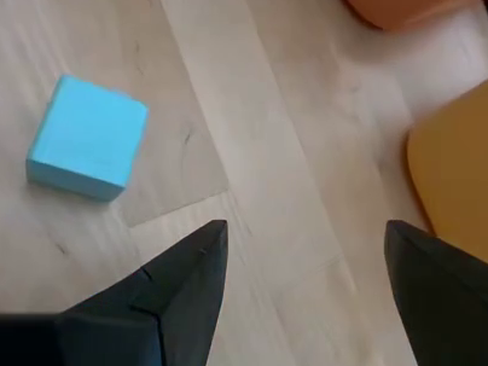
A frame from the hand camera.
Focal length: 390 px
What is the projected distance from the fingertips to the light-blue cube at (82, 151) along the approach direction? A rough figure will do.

2cm.

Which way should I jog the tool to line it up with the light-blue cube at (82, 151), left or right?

Left.

